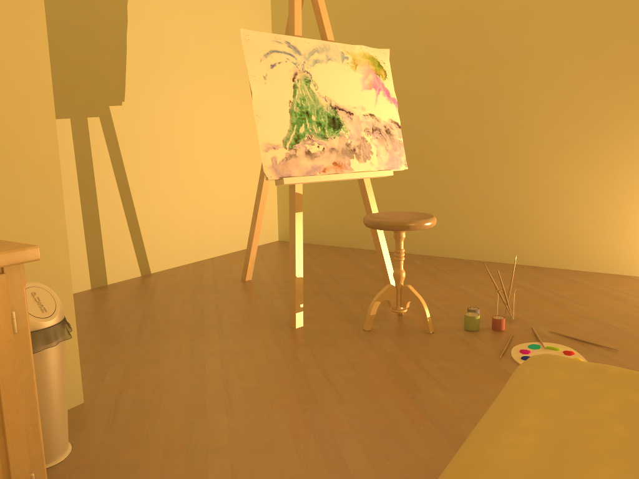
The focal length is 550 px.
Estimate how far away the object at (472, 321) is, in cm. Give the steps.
Edge pixels: (471, 312), (472, 331)
Real size ≈ 9.3 cm
Size in the image = √((472 - 471)² + (331 - 312)²) = 19 px
Depth = focal length · real size / size in the image = 550 · 9.3 / 19 = 269.2 cm
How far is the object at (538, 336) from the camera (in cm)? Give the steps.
Edge pixels: (531, 327), (545, 348)
Real size ≈ 11.6 cm
Size in the image = √((545 - 531)² + (348 - 327)²) = 25 px
Depth = focal length · real size / size in the image = 550 · 11.6 / 25 = 255.2 cm
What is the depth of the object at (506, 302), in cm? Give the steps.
Edge pixels: (514, 290), (513, 319)
Real size ≈ 15.0 cm
Size in the image = √((514 - 513)² + (319 - 290)²) = 29 px
Depth = focal length · real size / size in the image = 550 · 15.0 / 29 = 284.5 cm
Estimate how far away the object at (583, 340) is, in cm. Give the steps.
Edge pixels: (550, 331), (617, 350)
Real size ≈ 31.8 cm
Size in the image = √((617 - 550)² + (350 - 331)²) = 70 px
Depth = focal length · real size / size in the image = 550 · 31.8 / 70 = 249.9 cm
